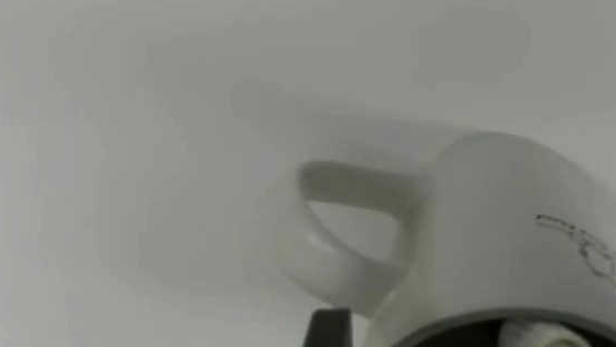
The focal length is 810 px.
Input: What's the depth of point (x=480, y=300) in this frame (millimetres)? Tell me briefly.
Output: Somewhere near 176 millimeters.
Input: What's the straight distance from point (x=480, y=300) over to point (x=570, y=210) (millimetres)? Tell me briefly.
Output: They're about 65 millimeters apart.
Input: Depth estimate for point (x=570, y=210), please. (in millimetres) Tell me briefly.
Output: Point (x=570, y=210) sits about 226 millimeters away.
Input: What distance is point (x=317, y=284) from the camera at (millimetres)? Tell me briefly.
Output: Around 203 millimeters.
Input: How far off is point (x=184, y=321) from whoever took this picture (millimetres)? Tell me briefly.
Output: About 332 millimeters.
